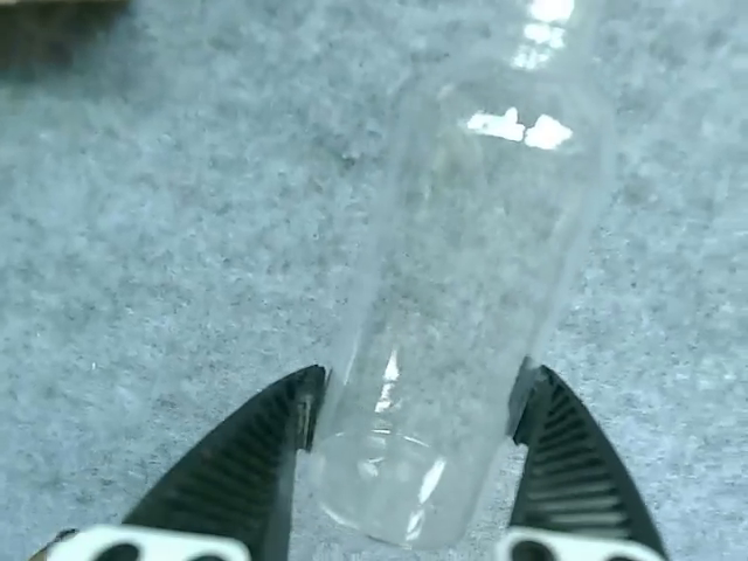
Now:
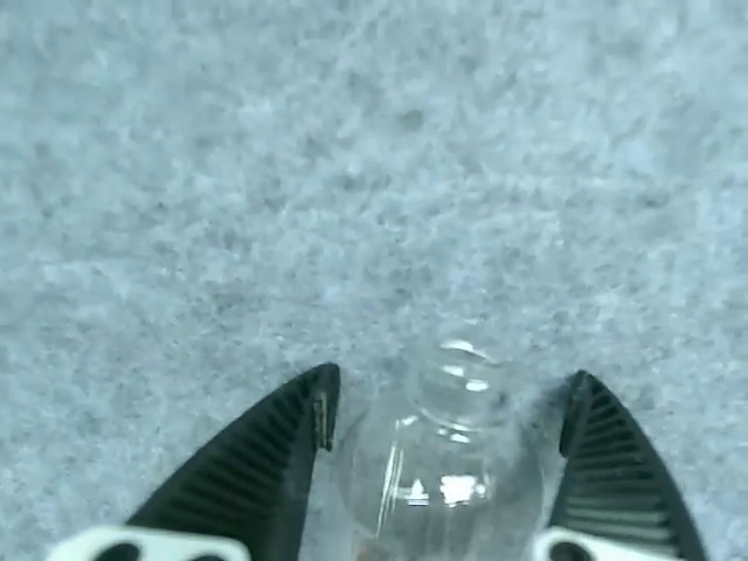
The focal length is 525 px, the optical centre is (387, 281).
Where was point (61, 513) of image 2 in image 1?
[369, 241]
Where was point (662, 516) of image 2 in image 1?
on the gripper
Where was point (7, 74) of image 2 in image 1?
out of view
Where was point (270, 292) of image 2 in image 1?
[665, 111]
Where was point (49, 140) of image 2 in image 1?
out of view
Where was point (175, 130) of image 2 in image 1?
out of view
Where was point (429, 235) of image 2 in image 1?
out of view
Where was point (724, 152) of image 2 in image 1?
out of view
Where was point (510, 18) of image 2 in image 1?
out of view
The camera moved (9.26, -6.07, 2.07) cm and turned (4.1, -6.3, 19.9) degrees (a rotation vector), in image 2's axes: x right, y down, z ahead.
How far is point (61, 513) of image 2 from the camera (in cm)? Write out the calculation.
Match in image 1: (369, 241)
Lens distortion: small
Corrected for the turn = (369, 241) rotated by (-4.1, 6.3, -19.9) degrees = (420, 276)
Shift in x = 420 - 61 = 359 px
Pixels from centre = 420 - 387 = 33 px
Depth = (focal length * move right - pixels from centre * move ahead) / shift = (525 * 9.26 - 33 * 2.07) / 359 = (4861.5 - 68.31) / 359 = 4793.19 / 359 = 13.4 cm
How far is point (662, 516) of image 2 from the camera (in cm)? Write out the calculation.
Match in image 1: it moves with the camera, so can't triangulate
Estimated depth ~ 8.1 cm
